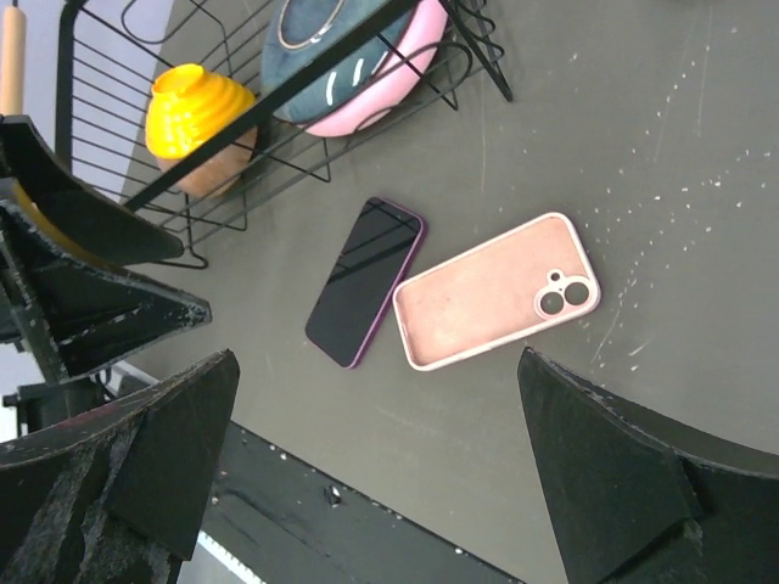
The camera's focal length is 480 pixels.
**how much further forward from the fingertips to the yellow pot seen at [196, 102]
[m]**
0.366 m

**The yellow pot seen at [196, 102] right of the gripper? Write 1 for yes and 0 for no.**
0

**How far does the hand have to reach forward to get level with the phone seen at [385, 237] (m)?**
0.229 m

